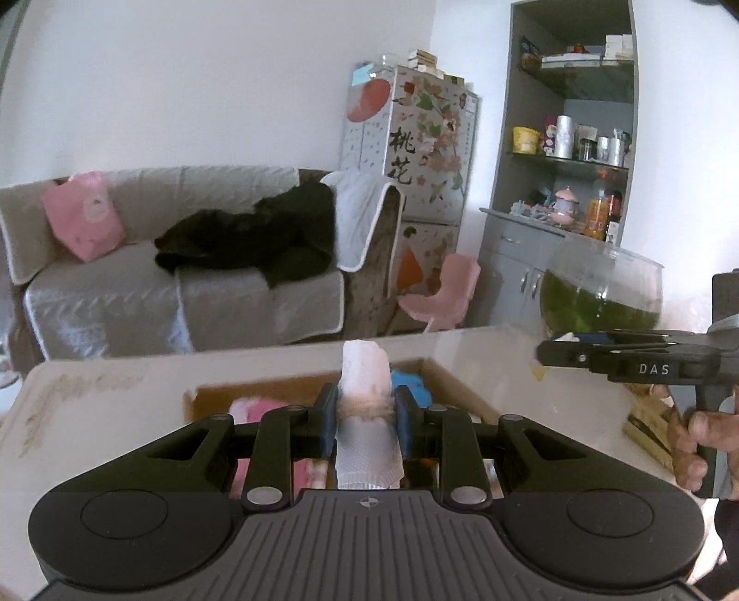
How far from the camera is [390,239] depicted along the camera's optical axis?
4.238ft

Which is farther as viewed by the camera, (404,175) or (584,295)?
(404,175)

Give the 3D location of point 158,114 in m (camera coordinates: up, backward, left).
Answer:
(0.956, -1.213, 0.998)

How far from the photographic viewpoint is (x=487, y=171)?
148.9cm

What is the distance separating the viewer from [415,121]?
4.385 ft

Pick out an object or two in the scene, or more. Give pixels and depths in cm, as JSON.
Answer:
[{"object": "open cardboard box", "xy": [462, 388], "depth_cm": 43.1}, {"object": "small pink chair", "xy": [443, 295], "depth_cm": 161.1}, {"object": "pale table", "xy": [116, 407], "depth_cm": 34.8}, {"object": "flowered fridge", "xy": [415, 153], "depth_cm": 140.3}]

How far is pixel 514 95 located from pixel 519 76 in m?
0.120

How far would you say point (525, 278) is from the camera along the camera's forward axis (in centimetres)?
137.2

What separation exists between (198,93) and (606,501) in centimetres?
186.2

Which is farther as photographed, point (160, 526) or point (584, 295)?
point (584, 295)

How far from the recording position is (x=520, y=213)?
1.413m

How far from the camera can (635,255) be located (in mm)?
538

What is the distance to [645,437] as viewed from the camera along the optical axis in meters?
0.378

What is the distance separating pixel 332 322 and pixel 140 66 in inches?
61.02

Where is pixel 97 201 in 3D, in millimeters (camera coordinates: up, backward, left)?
(476, -1049, 1121)

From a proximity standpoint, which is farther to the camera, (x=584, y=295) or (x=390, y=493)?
(x=584, y=295)

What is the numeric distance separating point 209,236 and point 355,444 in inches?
45.35

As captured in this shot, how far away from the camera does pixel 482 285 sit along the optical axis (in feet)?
5.218
